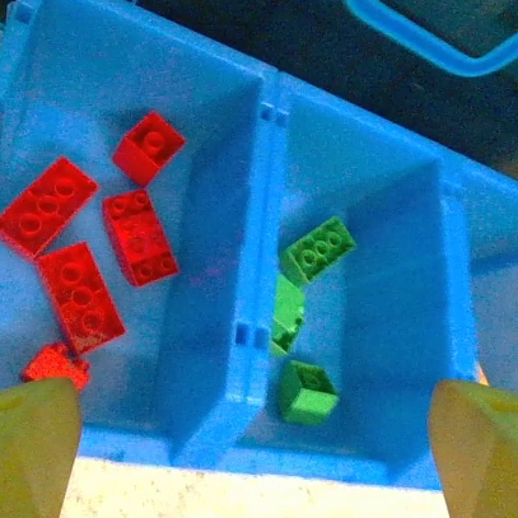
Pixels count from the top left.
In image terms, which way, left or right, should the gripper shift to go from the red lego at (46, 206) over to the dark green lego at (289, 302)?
right
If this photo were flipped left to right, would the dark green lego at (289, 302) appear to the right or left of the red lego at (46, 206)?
left
